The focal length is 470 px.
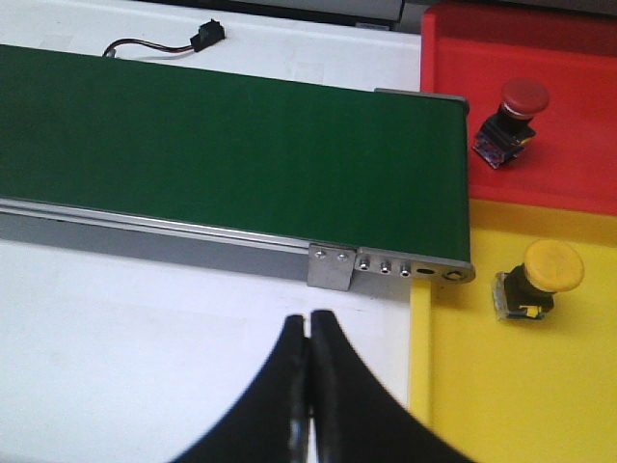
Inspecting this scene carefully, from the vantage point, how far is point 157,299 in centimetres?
37.8

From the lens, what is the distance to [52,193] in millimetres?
343

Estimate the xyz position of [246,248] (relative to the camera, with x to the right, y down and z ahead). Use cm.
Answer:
(-5.6, 2.3, 40.4)

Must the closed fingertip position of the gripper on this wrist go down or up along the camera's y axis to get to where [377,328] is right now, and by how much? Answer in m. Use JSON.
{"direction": "down", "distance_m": 0.051}

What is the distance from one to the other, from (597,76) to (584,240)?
21.7cm

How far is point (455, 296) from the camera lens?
376 millimetres

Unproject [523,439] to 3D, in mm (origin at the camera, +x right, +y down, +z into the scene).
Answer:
(142, 147, 321)

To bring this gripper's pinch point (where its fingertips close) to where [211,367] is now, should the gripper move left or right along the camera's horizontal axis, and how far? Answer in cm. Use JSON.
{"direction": "left", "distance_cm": 7.5}

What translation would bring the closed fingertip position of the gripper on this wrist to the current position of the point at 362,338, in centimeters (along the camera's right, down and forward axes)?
(3.8, 5.7, 24.5)

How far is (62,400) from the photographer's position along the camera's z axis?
336 mm

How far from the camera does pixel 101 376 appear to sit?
0.346m

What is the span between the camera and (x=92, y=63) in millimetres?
413

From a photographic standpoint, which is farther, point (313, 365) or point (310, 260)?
point (310, 260)

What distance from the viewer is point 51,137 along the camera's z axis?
370 millimetres

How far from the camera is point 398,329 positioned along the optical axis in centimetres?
36.6

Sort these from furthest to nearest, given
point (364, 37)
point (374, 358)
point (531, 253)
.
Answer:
point (364, 37) > point (374, 358) > point (531, 253)

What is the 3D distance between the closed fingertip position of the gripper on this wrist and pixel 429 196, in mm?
248

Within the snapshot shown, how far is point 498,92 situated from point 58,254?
451mm

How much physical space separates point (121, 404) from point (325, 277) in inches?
6.70

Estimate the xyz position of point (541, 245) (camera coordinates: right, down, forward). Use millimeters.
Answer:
(154, 16, 320)

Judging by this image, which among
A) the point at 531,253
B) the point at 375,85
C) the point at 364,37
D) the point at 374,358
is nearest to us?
the point at 531,253

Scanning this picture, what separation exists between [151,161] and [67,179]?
0.061 m

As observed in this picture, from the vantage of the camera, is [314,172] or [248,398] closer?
[248,398]

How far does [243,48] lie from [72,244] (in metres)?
0.279

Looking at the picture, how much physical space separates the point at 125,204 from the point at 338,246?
155 mm

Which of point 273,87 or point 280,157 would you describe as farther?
point 273,87

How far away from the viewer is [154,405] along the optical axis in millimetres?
336
